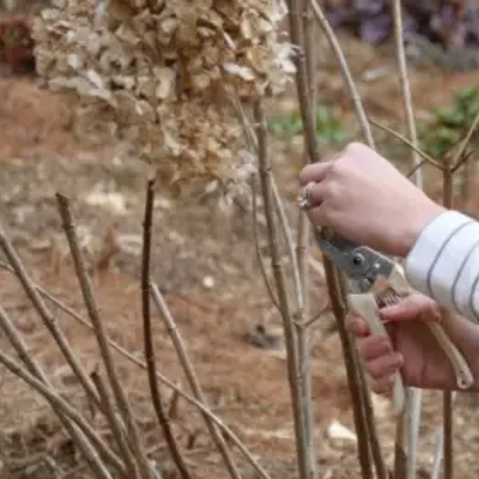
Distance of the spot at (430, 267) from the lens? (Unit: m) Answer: 1.69 meters.
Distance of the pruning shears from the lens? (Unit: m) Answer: 1.85 meters.
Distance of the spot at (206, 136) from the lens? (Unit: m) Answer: 1.72 meters.
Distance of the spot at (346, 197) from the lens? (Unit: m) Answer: 1.69 meters.
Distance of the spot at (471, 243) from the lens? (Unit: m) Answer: 1.70 meters.
